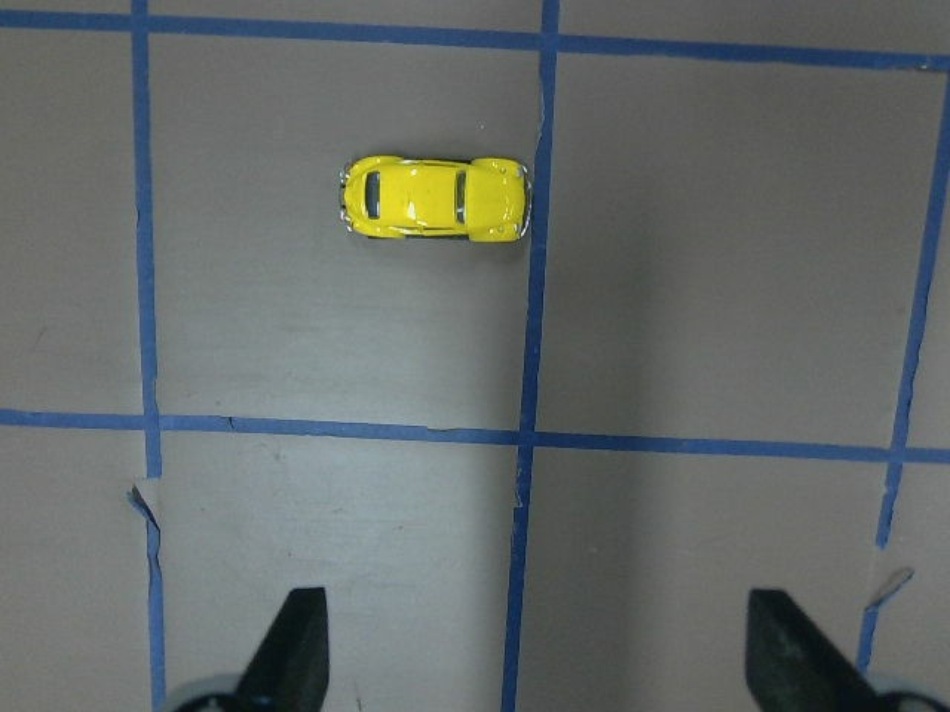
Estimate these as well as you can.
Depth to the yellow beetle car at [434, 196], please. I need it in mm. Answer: The camera is 386 millimeters from the yellow beetle car at [434, 196].
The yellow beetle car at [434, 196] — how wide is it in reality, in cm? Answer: I'd say 4.2 centimeters.
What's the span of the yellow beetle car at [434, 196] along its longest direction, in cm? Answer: I make the yellow beetle car at [434, 196] about 11.0 centimeters.
